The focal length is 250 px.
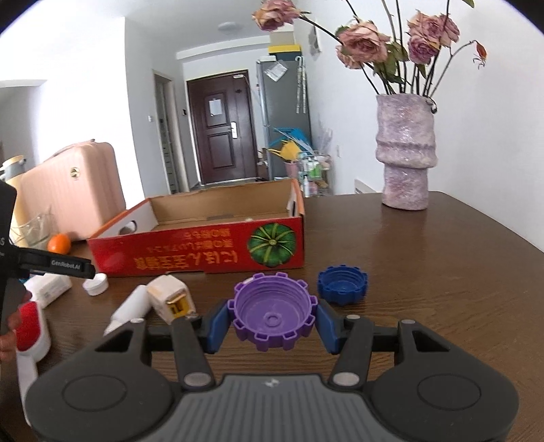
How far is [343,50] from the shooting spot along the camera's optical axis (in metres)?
0.34

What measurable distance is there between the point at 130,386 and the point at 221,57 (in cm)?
503.3

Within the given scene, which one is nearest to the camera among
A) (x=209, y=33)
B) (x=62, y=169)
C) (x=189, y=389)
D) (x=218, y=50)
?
(x=189, y=389)

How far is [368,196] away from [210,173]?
4.50 m

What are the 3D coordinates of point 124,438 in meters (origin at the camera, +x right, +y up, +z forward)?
(-0.029, -0.037, 0.032)

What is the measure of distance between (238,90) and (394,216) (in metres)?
4.57

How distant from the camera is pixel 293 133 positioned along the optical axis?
237.3cm

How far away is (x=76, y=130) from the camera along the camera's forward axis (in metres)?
2.12

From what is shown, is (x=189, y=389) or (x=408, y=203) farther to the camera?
(x=408, y=203)

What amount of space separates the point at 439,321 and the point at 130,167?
2980 millimetres

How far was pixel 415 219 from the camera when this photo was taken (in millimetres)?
429

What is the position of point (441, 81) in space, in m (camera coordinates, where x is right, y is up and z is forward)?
(0.457, 0.444, 0.462)

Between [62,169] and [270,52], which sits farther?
[270,52]

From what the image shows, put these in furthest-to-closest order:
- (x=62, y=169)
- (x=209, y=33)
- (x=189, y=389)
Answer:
1. (x=209, y=33)
2. (x=62, y=169)
3. (x=189, y=389)

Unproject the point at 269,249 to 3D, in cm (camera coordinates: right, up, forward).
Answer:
(-0.4, -0.5, 30.6)

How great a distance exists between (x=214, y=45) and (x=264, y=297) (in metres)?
4.87

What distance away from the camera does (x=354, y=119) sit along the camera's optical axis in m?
1.29

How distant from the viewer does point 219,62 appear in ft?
11.99

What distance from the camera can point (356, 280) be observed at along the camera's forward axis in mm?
253

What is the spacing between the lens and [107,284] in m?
0.32

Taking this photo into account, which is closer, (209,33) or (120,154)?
(120,154)

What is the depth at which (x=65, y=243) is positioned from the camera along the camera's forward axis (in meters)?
0.44

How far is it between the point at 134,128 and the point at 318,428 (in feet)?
10.11
